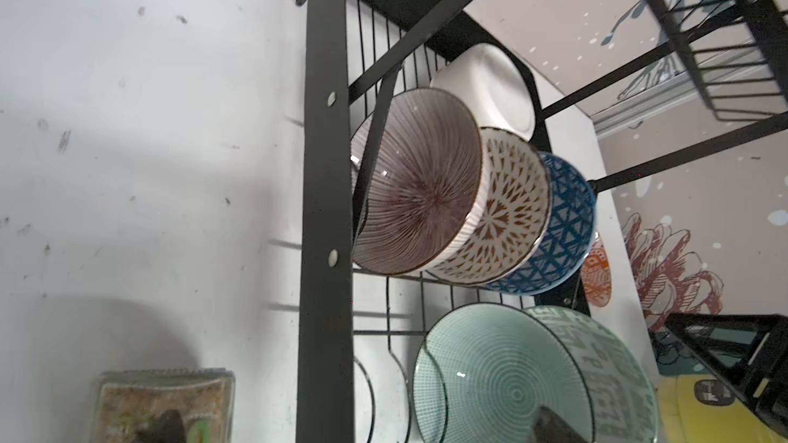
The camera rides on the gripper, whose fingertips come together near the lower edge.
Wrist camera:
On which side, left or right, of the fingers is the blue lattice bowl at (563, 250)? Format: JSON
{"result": "right"}
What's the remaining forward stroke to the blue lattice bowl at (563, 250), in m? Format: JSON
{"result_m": 0.18}
